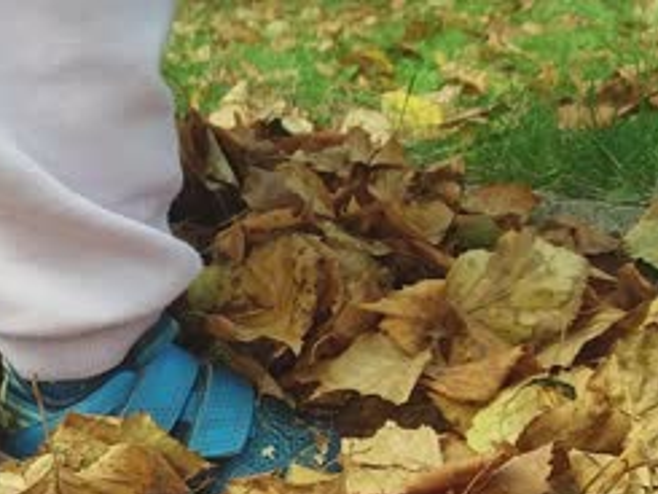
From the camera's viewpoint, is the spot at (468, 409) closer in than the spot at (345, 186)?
Yes.
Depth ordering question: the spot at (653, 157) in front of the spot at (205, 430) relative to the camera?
No.
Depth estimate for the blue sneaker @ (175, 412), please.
36.9 inches.
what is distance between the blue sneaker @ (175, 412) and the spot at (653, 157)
15.2 inches.
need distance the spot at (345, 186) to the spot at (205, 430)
9.2 inches.
